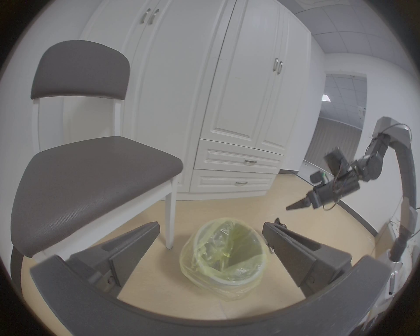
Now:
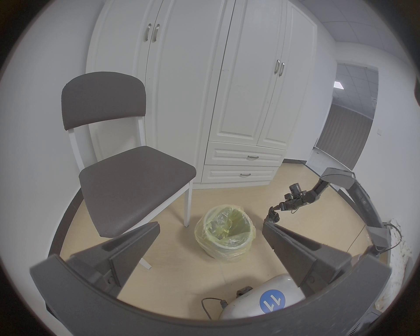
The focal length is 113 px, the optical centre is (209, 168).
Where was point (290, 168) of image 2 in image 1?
[284, 178]
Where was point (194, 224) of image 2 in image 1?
[180, 247]
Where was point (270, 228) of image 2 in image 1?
on the gripper
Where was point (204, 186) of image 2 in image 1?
[193, 197]
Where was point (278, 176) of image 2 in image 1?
[273, 186]
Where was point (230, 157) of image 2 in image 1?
[224, 161]
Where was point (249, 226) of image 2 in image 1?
[259, 246]
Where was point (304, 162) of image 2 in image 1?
[296, 172]
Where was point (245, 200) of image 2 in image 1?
[242, 213]
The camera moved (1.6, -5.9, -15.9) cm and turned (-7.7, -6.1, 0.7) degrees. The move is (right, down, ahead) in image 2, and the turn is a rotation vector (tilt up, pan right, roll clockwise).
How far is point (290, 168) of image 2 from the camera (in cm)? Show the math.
In image 1: (284, 178)
Lens distortion: too large to triangulate
Depth by eye: about 175.5 cm
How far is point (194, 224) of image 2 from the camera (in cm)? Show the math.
In image 1: (180, 247)
Lens distortion: too large to triangulate
Depth by eye: about 69.0 cm
